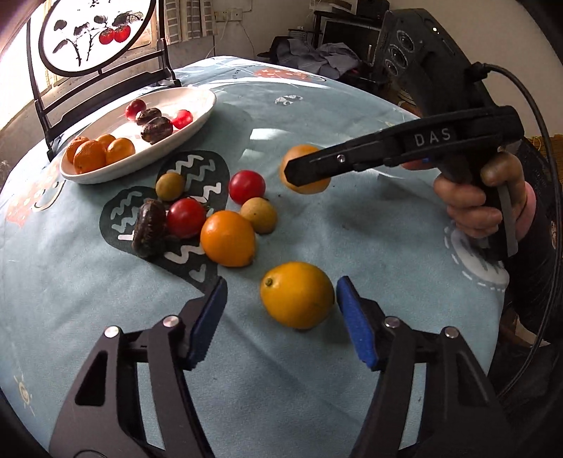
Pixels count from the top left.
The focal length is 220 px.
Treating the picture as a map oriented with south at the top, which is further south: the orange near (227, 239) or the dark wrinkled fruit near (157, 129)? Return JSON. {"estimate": "the dark wrinkled fruit"}
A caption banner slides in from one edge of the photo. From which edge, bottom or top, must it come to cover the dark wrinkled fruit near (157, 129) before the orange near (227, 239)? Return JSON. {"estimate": "top"}
